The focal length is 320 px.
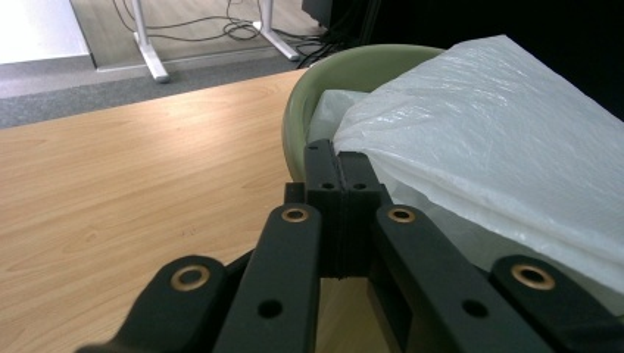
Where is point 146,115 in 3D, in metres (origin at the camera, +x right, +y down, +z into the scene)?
(-0.228, -0.084, 0.437)

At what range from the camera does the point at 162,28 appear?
1.93 m

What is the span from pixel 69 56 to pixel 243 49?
2.838 ft

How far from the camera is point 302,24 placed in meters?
2.27

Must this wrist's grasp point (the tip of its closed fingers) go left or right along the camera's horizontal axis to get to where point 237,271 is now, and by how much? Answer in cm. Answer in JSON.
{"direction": "left", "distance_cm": 2.1}

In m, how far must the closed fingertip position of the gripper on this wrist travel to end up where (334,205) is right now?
0.03

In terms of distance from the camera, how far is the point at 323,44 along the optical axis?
206.8 cm

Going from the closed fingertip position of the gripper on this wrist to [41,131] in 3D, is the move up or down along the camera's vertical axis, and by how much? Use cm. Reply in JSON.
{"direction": "up", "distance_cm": 5.0}

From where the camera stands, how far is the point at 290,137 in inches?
5.83

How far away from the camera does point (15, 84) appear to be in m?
1.38

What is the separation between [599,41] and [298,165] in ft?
4.13

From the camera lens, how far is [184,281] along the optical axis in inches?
2.42

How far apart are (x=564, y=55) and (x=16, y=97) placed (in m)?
2.09

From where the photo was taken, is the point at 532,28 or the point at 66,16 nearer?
the point at 532,28

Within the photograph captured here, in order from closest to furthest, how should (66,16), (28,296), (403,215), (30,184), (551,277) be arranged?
(551,277) < (403,215) < (28,296) < (30,184) < (66,16)

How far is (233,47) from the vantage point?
74.89 inches

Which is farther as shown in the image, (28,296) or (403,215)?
(28,296)

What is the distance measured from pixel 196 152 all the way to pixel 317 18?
194.9cm

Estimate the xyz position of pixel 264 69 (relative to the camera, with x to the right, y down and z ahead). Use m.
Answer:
(-0.269, -0.600, 1.792)

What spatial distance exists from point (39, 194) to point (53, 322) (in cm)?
14.5

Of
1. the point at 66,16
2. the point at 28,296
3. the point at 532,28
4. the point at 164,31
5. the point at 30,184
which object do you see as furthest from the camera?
the point at 164,31

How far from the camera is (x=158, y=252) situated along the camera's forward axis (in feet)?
1.00

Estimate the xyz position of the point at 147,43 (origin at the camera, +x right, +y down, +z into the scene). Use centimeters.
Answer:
(-87.4, -71.1, 169.0)

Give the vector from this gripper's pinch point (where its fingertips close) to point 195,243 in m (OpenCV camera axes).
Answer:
(-0.121, 0.071, 0.209)

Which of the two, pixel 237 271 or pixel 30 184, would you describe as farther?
pixel 30 184

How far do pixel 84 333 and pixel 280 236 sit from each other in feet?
0.89

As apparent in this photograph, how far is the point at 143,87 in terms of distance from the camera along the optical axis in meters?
1.51
